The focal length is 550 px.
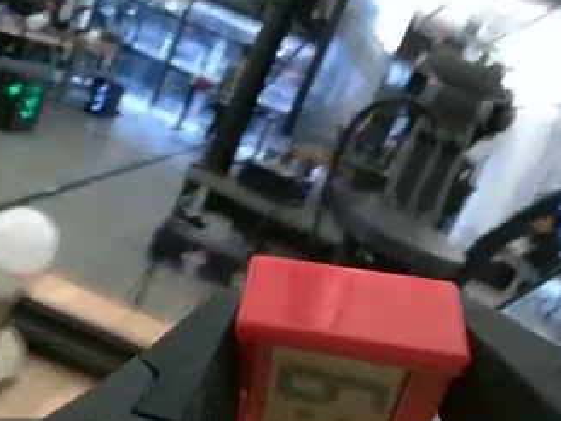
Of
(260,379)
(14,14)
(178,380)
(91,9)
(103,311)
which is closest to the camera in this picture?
(178,380)

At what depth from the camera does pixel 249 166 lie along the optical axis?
0.956 m

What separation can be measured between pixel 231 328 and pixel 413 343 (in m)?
0.028

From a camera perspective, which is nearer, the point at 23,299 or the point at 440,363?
the point at 440,363

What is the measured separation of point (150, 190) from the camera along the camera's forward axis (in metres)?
4.218

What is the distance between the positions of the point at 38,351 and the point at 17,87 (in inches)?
158.58

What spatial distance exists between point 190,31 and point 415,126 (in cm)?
491.2

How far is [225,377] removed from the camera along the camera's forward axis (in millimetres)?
84

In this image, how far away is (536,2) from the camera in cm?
370.7

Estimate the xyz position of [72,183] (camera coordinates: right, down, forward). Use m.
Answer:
(-1.379, -0.180, 3.652)

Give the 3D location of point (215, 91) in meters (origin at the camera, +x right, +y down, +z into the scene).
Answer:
(-0.591, -1.088, 5.036)

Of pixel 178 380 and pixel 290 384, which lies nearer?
pixel 178 380

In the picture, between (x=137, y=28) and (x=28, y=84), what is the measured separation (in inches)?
50.42

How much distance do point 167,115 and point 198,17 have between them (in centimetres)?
91.2

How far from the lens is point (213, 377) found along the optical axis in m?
0.077

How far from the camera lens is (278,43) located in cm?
99.7

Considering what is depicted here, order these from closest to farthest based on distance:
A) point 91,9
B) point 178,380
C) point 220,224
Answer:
1. point 178,380
2. point 220,224
3. point 91,9

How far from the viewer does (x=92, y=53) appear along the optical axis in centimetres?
497.8

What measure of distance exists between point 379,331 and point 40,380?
489 mm

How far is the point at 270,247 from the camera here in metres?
0.935

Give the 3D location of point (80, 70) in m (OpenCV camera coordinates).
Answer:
(-1.814, -1.271, 4.999)

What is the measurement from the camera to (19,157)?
370.4cm

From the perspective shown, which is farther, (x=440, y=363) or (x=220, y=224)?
(x=220, y=224)
